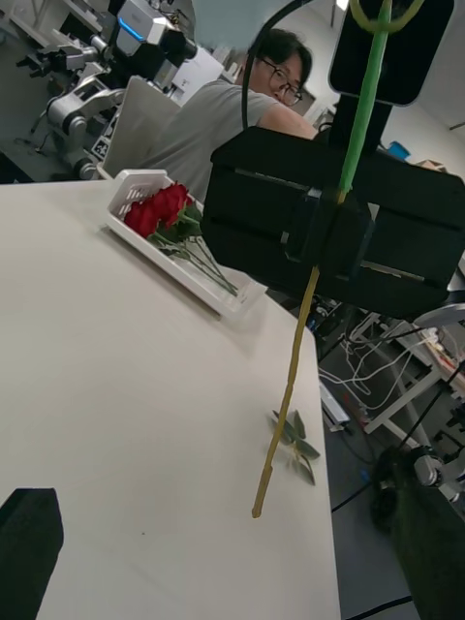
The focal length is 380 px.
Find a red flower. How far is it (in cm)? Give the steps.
Location: (165, 207)
Opposite edges: (151, 196), (165, 228)
Size in pixels = sqrt((165 - 151)^2 + (228 - 196)^2) = 35 px
Physical size ≈ 7.3 cm
Depth = focal length * physical size / size in pixels = 380 * 7.3 / 35 = 79.3 cm
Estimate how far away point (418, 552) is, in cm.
8.8
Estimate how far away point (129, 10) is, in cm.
186.4
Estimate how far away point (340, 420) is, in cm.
245.9
